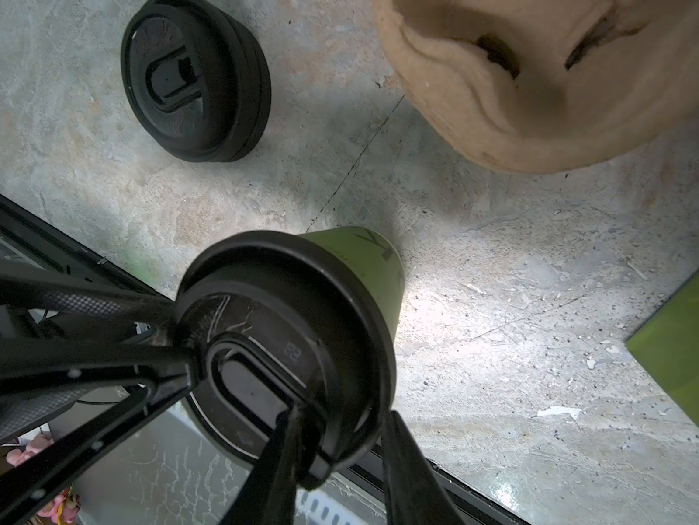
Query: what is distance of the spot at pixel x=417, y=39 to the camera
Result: Approximately 98mm
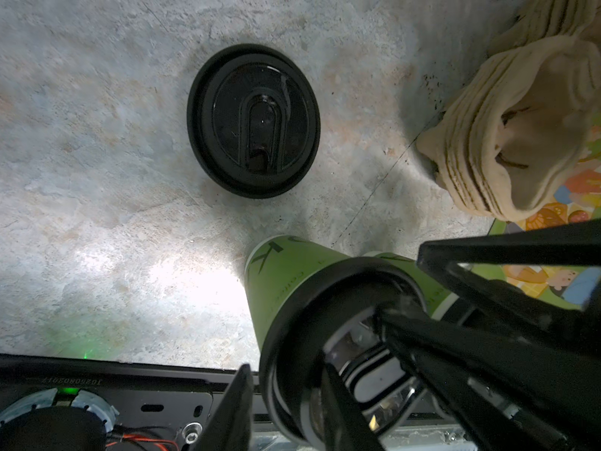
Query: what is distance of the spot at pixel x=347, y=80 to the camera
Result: Approximately 205mm
